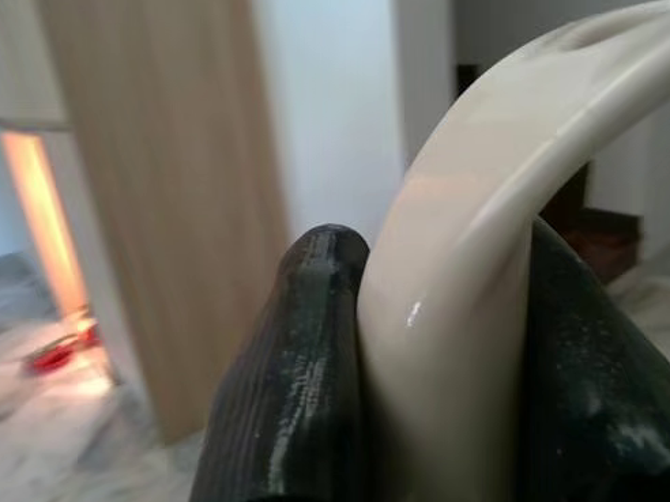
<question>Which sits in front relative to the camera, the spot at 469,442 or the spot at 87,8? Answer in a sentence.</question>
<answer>That's the spot at 469,442.</answer>
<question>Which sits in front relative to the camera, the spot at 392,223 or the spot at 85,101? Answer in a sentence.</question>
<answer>That's the spot at 392,223.</answer>
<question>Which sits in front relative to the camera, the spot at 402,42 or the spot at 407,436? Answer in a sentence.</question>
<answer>That's the spot at 407,436.</answer>
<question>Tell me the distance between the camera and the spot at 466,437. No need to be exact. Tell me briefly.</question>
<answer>Close to 0.06 m.</answer>
